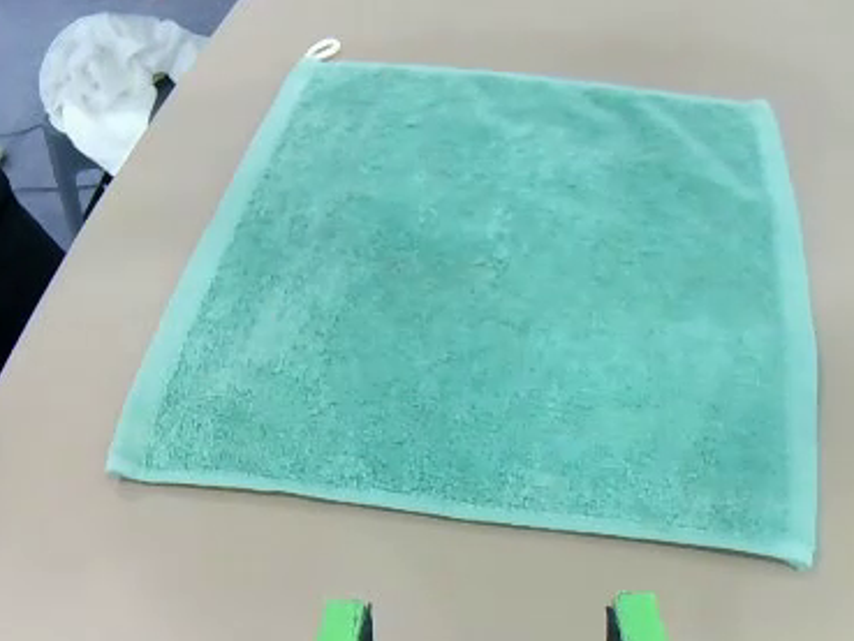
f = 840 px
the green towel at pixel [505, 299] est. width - 34.8 centimeters.
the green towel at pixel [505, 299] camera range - 43.8 centimeters.
